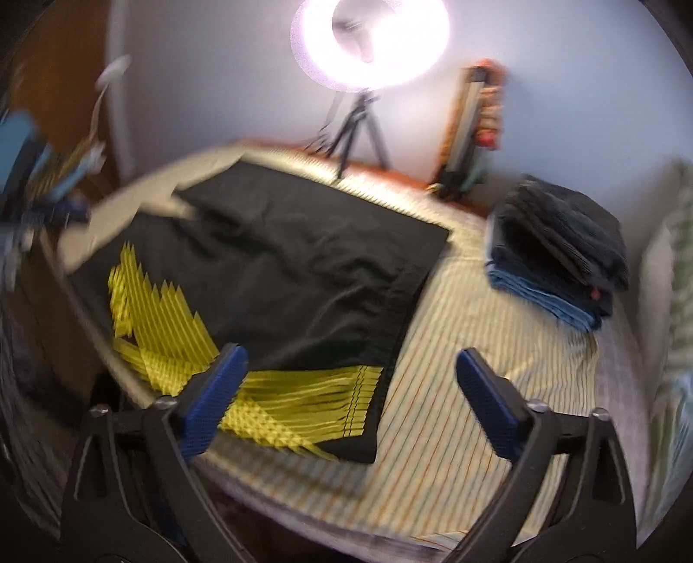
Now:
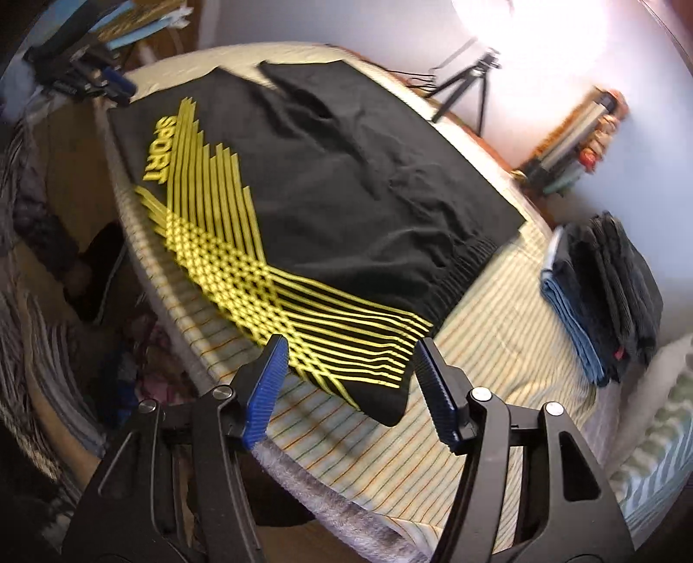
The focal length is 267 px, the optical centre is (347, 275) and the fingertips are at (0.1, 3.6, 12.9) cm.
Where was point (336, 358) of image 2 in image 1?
[306, 427]
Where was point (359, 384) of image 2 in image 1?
[330, 442]
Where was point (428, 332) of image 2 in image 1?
[381, 376]
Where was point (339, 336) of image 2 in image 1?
[304, 408]
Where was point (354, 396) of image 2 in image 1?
[331, 451]
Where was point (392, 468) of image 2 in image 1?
[396, 496]
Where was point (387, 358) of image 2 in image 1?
[348, 412]
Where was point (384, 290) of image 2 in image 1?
[330, 357]
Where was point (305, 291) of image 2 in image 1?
[266, 382]
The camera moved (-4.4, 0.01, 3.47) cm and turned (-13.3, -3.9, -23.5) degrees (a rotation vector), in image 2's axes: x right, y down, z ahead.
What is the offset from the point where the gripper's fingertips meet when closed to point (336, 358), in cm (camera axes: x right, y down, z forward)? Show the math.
In image 1: (306, 427)
Lens distortion: too large to triangulate
Estimated depth: about 15.3 cm
Right of the camera: about -0.7 cm
Down from the camera: about 4.9 cm
From the fingertips = (right, down, depth) - fingertips = (-0.7, 4.9, 15.3) - (0.1, 3.6, 12.9) = (-0.8, 1.3, 2.4) cm
Would closing now pinch that exact spot? no
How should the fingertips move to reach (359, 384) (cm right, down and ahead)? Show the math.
In image 1: (330, 442)
Lens distortion: too large to triangulate
Estimated depth: about 14.0 cm
Right of the camera: about 0.6 cm
Down from the camera: about 6.1 cm
From the fingertips = (right, down, depth) - fingertips = (0.6, 6.1, 14.0) - (0.1, 3.6, 12.9) = (0.5, 2.5, 1.1) cm
Would closing now pinch that exact spot? no
